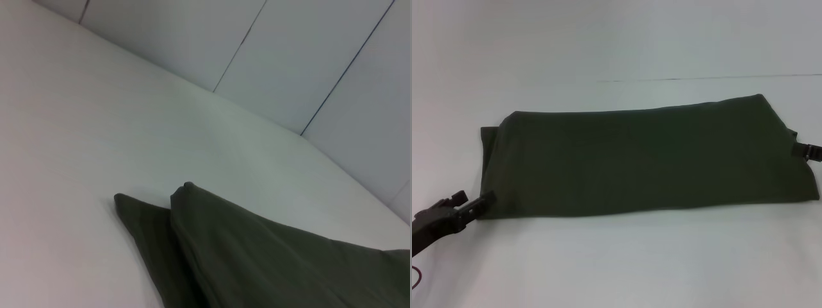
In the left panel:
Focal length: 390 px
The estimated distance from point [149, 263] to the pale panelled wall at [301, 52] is 102.4 cm.
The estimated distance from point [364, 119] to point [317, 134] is 15.9 cm.
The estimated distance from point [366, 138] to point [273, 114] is 28.1 cm.
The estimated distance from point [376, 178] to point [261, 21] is 53.3 cm.
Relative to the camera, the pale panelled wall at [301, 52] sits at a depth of 116.3 cm.
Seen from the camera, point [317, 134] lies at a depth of 128.5 cm.
